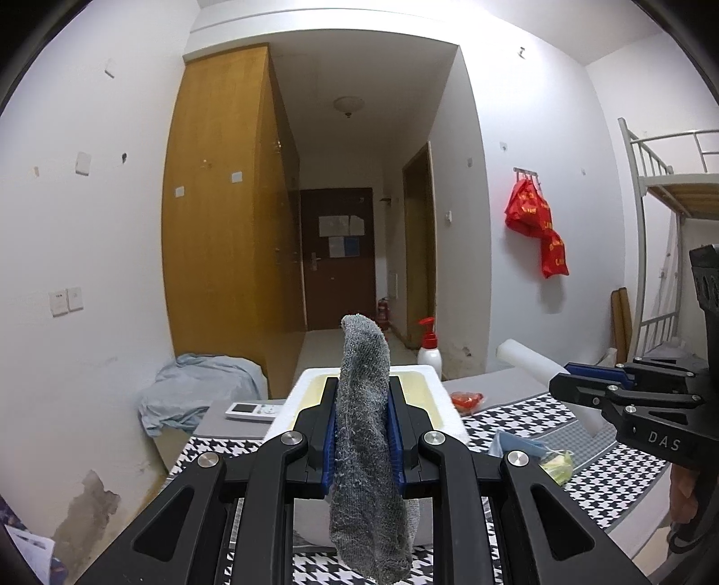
Which one is less deep in the scene, the point at (283, 329) or the point at (310, 225)? Tell me briefly. -> Looks like the point at (283, 329).
Which of the point at (286, 204) and the point at (467, 260) is at the greater distance from the camera? Tell me briefly. -> It would be the point at (286, 204).
Checking: how far is the point at (490, 285) from my camera right now? Tell me briefly. -> 144 cm.
What's the distance to the point at (463, 161) from the camera position? Tell me briefly. -> Close to 153 cm.
